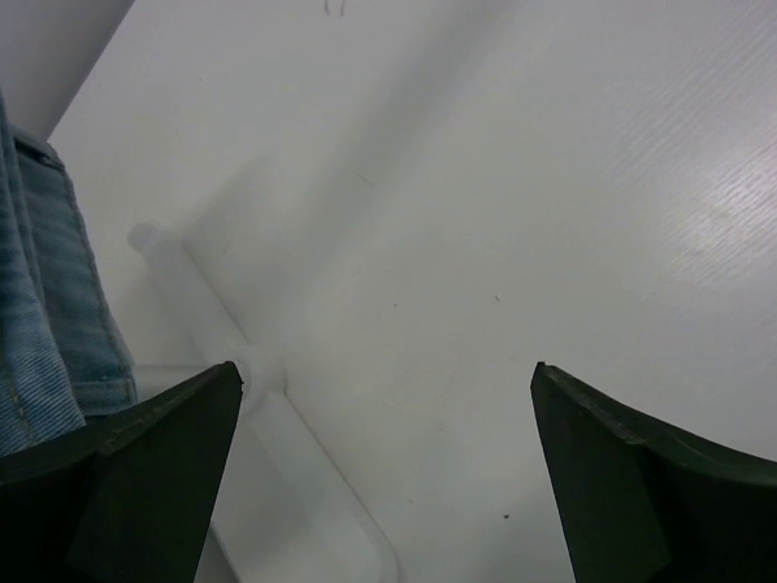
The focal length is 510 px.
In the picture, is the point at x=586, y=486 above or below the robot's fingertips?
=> The point at x=586, y=486 appears below the robot's fingertips in the picture.
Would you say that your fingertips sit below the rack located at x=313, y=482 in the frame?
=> No.
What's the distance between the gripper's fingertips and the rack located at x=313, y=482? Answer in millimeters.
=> Looks like 239 mm.
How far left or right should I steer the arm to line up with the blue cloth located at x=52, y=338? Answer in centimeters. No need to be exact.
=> It comes to 11 cm left.
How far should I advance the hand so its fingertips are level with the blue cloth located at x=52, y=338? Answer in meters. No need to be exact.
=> About 0.02 m along the axis.
